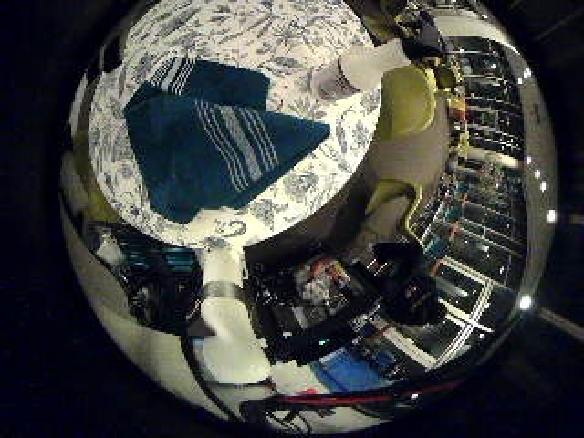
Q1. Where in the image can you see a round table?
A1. (x=302, y=187)

